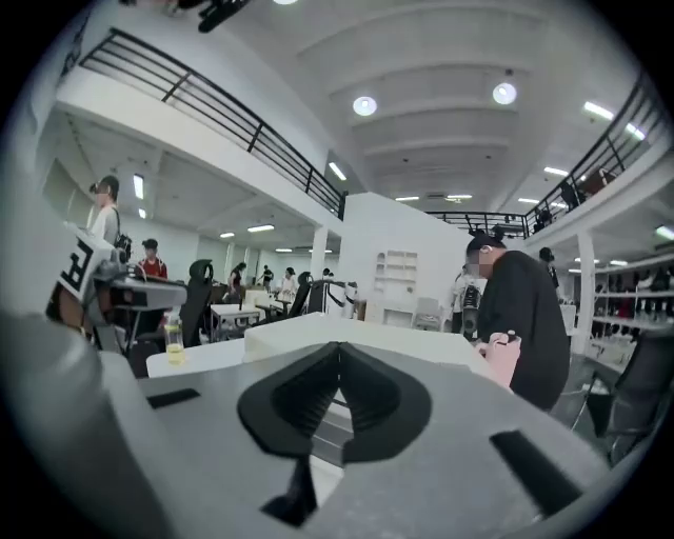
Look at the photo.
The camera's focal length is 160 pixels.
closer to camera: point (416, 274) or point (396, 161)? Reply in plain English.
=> Should be point (416, 274).
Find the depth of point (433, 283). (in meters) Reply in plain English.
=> It's 3.14 m away.
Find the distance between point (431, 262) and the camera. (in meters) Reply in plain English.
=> Depth: 3.22 m.
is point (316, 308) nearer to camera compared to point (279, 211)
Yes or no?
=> Yes
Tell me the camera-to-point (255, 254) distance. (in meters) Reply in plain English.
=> Somewhere near 6.92 m.
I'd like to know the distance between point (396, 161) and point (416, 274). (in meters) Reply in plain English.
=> Straight line: 4.56 m.
